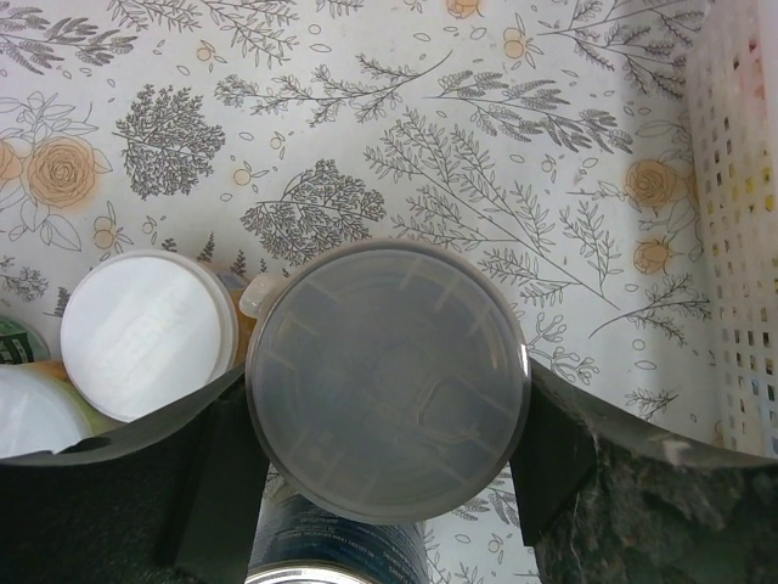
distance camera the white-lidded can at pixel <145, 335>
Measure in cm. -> 17.6 cm.
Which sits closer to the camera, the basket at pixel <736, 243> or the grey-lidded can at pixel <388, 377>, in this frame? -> The grey-lidded can.
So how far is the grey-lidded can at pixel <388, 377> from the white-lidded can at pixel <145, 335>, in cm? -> 11.3 cm.
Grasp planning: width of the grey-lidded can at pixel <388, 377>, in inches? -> 2.6 in.
